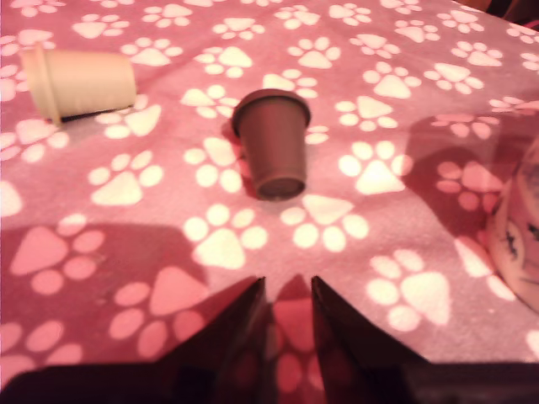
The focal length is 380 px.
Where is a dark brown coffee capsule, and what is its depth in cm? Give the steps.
Location: (271, 142)
Endpoints: (267, 89), (267, 199)
Size in the image = 199 - 89 = 110 px
Physical size ~ 4.6 cm
Depth = focal length * physical size / size in the image = 380 * 4.6 / 110 = 15.9 cm
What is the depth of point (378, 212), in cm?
16.2
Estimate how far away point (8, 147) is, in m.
0.170
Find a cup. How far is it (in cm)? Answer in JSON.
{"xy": [519, 245], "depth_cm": 13.7}
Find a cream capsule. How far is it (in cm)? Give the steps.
Location: (80, 82)
Endpoints: (29, 91), (130, 64)
Size in the image = sqrt((130 - 29)**2 + (91 - 64)**2) = 105 px
Physical size ~ 4.4 cm
Depth = focal length * physical size / size in the image = 380 * 4.4 / 105 = 15.9 cm
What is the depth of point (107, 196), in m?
0.157
